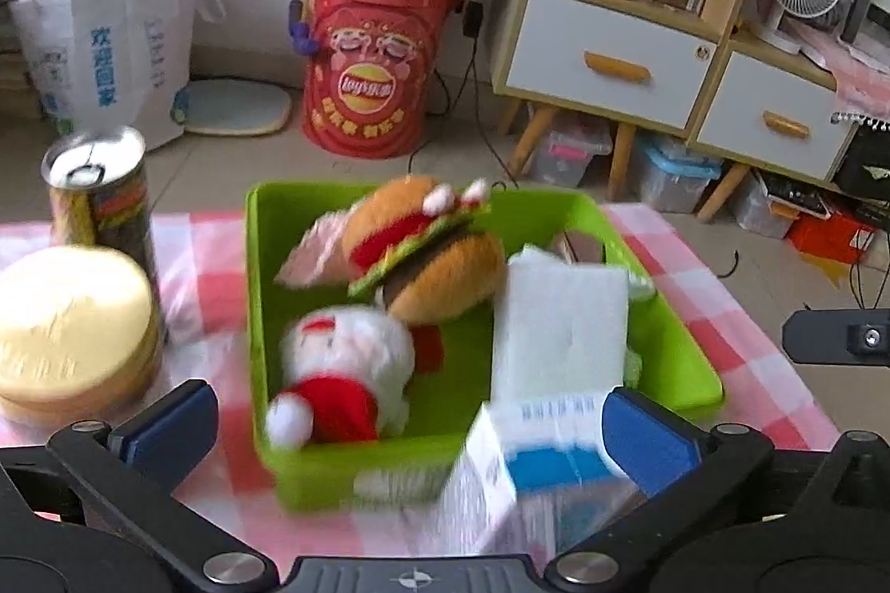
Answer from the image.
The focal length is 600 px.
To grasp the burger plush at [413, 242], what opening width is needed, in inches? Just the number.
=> 2.9
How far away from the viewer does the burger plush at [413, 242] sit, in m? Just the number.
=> 0.284
